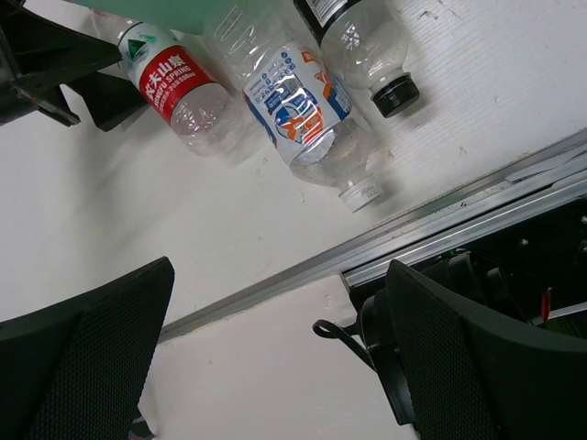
**Question:** So how much further back is the spot at (x=277, y=160) than the blue-white bottle @ (x=303, y=115), then? Roughly is fine. Tell me briefly. (Use "none" if it's out of view.)
**Answer:** Roughly 89 millimetres.

**Question:** Find the short black-capped bottle. Give the pixel, then the depth in millimetres. (Use "none" if it's out of view.)
**Answer:** (x=367, y=49), 240 millimetres

**Question:** What's the depth to the spot at (x=295, y=86)? Roughly is fine. Answer in a sentence.
**Answer:** It's about 259 millimetres away.

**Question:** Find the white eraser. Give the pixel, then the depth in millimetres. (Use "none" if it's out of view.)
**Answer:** none

